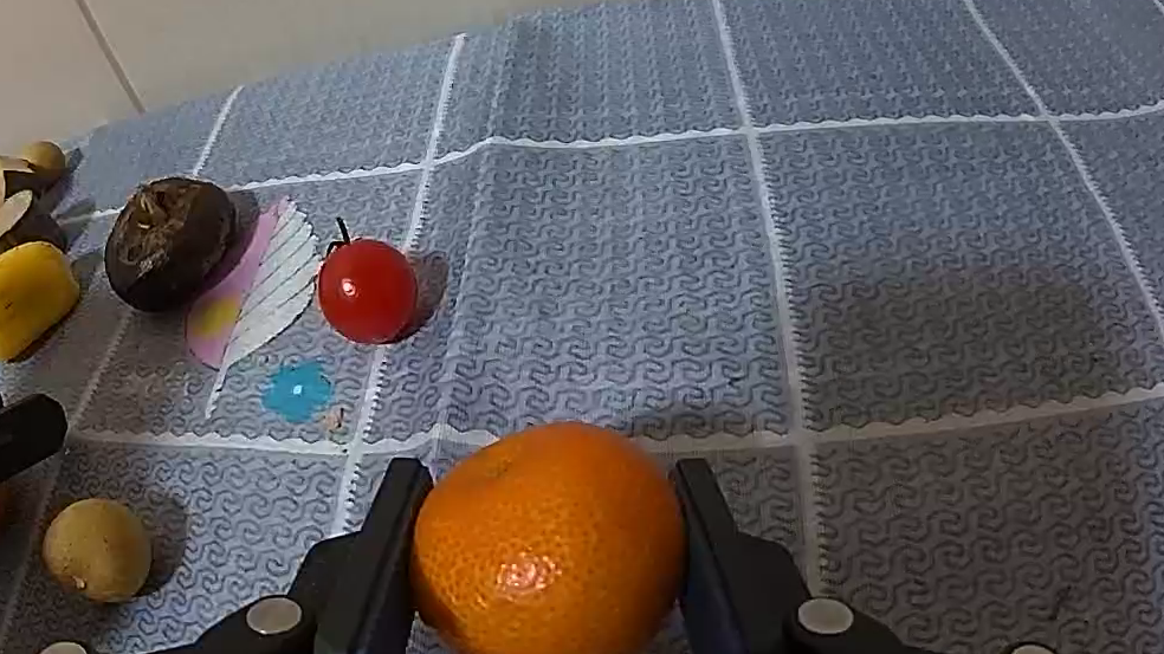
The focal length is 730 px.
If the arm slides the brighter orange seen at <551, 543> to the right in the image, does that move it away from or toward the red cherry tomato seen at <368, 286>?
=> away from
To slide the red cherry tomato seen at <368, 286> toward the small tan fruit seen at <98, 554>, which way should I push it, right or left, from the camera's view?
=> left
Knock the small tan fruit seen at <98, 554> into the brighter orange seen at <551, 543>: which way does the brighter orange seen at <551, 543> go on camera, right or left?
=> right
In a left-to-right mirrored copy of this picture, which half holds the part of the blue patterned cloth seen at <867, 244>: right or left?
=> left
